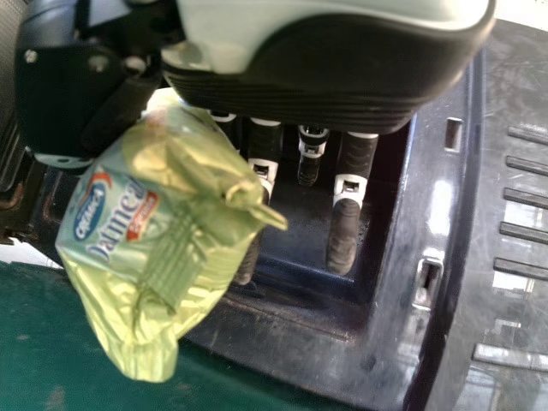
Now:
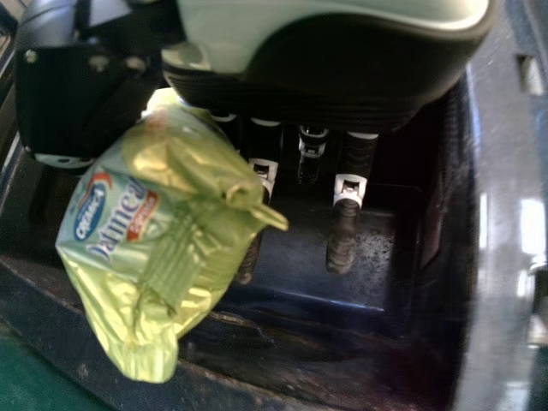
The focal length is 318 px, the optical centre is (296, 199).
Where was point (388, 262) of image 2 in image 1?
[362, 243]
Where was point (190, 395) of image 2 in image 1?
[217, 314]
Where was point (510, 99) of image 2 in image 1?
[432, 155]
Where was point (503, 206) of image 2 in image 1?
[408, 223]
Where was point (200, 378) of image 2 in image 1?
[225, 304]
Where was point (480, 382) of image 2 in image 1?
[379, 318]
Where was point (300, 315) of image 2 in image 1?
[286, 279]
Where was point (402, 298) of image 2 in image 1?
[370, 273]
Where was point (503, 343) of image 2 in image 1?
[394, 299]
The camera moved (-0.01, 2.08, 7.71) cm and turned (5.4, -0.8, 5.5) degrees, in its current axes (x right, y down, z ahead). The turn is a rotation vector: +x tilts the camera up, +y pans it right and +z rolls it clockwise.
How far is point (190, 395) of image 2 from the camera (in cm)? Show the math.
Match in image 1: (217, 314)
Lens distortion: too large to triangulate
Depth by eye ≈ 9.6 cm
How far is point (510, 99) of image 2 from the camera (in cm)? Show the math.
Match in image 1: (432, 155)
Lens distortion: too large to triangulate
Depth by eye ≈ 10.1 cm
